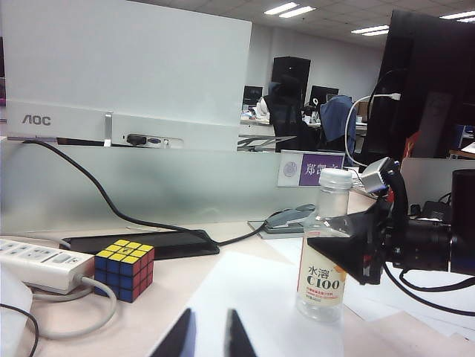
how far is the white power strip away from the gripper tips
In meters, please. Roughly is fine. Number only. 0.42
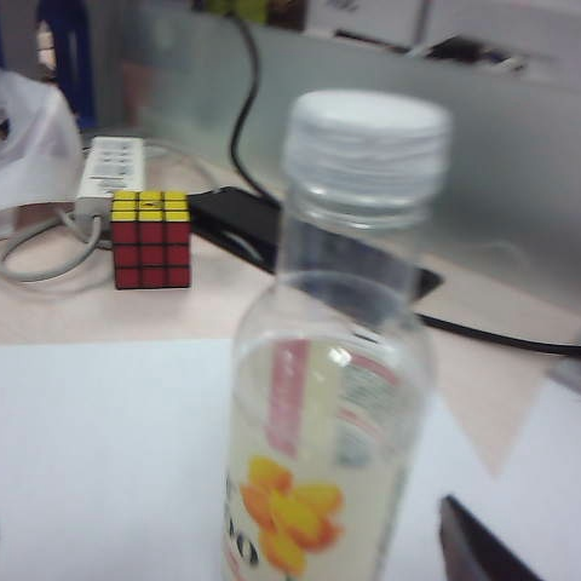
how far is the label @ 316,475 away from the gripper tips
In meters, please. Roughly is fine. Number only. 0.07
